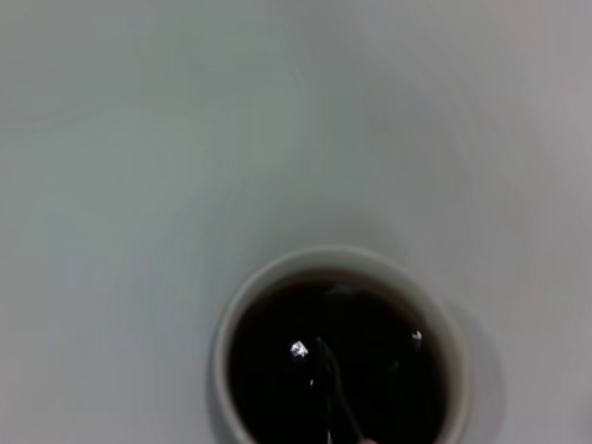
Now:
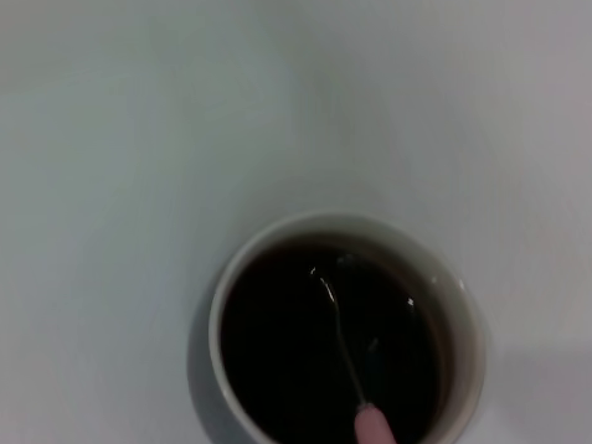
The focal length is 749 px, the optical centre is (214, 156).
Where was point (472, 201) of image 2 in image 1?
[471, 234]
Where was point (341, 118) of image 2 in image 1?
[343, 162]
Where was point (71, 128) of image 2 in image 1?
[95, 185]
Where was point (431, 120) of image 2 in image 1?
[428, 160]
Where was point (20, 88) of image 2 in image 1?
[49, 152]
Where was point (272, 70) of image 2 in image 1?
[276, 121]
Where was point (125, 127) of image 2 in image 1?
[144, 181]
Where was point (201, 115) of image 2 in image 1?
[212, 167]
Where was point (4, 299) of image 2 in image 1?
[38, 344]
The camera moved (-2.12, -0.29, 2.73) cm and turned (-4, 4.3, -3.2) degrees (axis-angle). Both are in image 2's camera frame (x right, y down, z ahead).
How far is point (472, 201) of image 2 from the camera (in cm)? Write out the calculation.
In image 1: (471, 234)
Lens distortion: small
Without the rotation = (471, 234) rotated by (4, -4.3, 3.2) degrees = (405, 193)
Disparity in x = 405 − 472 = -67 px
Pixels from centre = 405 − 214 = 191 px
Depth = (focal length × move right − pixels from centre × move ahead) / disparity = (749 × (-2.12) − 191 × 2.73) / (-67) = (-1587.88 − 521.43) / (-67) = -2109.31 / (-67) = 31.5 cm
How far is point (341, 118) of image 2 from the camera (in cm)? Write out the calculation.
In image 1: (343, 162)
Lens distortion: small
Without the rotation = (343, 162) rotated by (4, -4.3, 3.2) degrees = (287, 115)
Disparity in x = 287 − 341 = -54 px
Pixels from centre = 287 − 214 = 73 px
Depth = (focal length × move right − pixels from centre × move ahead) / disparity = (749 × (-2.12) − 73 × 2.73) / (-54) = (-1587.88 − 199.29) / (-54) = -1787.17 / (-54) = 33.1 cm
